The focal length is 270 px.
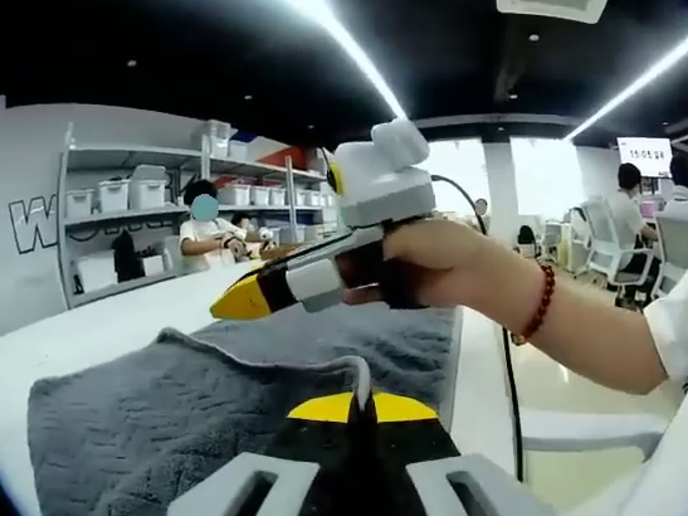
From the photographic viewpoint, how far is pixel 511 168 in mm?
4220

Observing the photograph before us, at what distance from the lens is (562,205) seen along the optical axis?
385.4cm

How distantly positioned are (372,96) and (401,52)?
1.033 meters

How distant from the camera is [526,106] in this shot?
302.0 cm

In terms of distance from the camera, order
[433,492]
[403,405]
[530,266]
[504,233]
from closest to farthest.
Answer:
[433,492] < [403,405] < [530,266] < [504,233]

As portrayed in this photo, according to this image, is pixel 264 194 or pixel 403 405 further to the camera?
pixel 264 194

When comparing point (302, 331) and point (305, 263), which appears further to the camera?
point (302, 331)

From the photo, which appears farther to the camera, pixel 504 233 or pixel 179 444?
pixel 504 233

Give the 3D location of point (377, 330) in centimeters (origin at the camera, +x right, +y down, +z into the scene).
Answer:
(3.9, 8.3, 29.5)

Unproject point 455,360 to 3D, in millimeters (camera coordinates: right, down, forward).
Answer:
(98, 90, 207)

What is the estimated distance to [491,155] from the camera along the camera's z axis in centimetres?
434.6

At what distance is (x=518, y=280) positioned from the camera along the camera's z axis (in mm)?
161

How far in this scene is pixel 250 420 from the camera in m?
0.141

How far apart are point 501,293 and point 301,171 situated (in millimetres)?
4063

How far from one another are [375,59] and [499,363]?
10.381ft

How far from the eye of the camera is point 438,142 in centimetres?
468.4

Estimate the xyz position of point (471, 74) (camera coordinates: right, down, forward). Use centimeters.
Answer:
(157.6, -240.2, 253.9)

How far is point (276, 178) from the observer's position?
149.15 inches

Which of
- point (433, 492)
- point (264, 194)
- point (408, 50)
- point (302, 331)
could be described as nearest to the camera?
point (433, 492)

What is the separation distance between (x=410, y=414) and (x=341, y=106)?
4033 mm

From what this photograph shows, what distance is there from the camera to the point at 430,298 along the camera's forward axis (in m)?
0.198

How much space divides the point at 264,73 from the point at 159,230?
6.715ft

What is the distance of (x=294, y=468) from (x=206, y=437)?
0.106 meters
